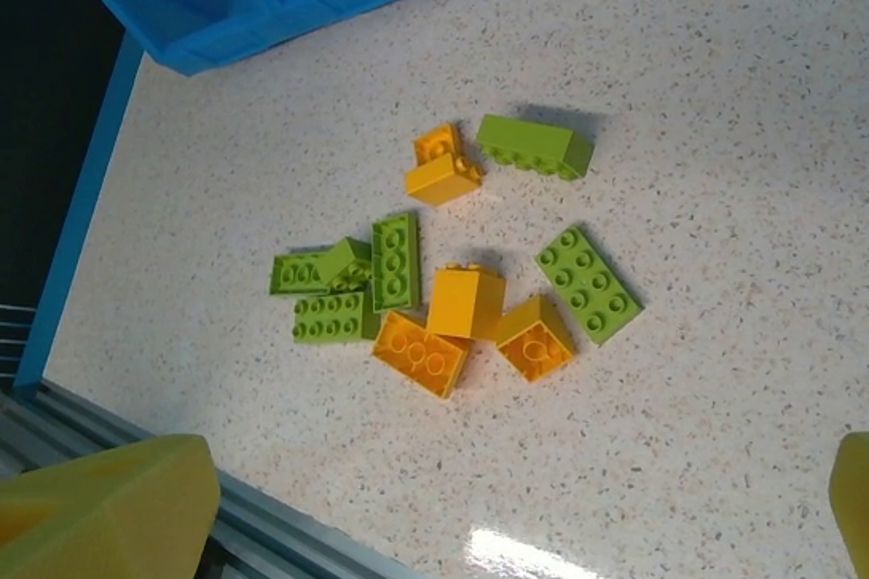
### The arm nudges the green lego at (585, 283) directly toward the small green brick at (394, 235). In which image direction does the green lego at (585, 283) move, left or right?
Left

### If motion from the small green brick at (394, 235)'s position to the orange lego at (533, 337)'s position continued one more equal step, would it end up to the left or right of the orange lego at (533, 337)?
Right

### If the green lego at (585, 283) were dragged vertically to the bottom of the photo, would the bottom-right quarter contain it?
Yes

